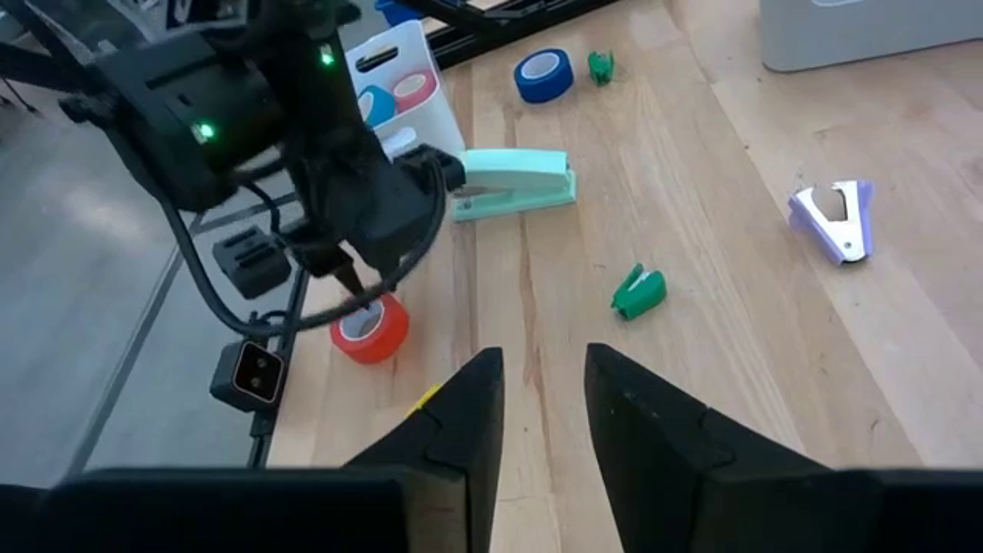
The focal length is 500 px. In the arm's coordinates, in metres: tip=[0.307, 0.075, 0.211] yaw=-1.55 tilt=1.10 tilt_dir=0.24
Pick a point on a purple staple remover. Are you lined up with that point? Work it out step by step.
Purple staple remover: pixel (845, 237)
Going straight down, the gripper lands: below the picture
Gap right in the picture: about 0.144 m
Gap up in the picture: about 0.163 m
Picture right, in the arm's axes = (cos(yaw), sin(yaw)) = (cos(-1.55), sin(-1.55)) = (0.021, -1.000)
Picture up, in the arm's axes = (-sin(yaw), cos(yaw)) = (1.000, 0.021)
Move = gap right * picture right + gap up * picture up = 0.144 * (0.021, -1.000) + 0.163 * (1.000, 0.021) = (0.166, -0.141) m
Goal = tip + move = (0.307, 0.075) + (0.166, -0.141) = (0.473, -0.066) m
Distance to move = sqrt(0.166^2 + (-0.141)^2) = 0.218 m
Lined up (within 0.02 m)? 0.218 >= 0.02, so no
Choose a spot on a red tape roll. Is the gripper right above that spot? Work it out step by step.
Red tape roll: pixel (370, 331)
Going straight down, the gripper lands: below the picture
Gap right in the picture: about -0.194 m
Gap up in the picture: about 0.170 m
Picture right, in the arm's axes = (cos(yaw), sin(yaw)) = (cos(-1.55), sin(-1.55)) = (0.021, -1.000)
Picture up, in the arm's axes = (-sin(yaw), cos(yaw)) = (1.000, 0.021)
Move = gap right * picture right + gap up * picture up = -0.194 * (0.021, -1.000) + 0.170 * (1.000, 0.021) = (0.166, 0.198) m
Goal = tip + move = (0.307, 0.075) + (0.166, 0.198) = (0.473, 0.273) m
Distance to move = sqrt(0.166^2 + 0.198^2) = 0.258 m
Lined up (within 0.02 m)? 0.258 >= 0.02, so no
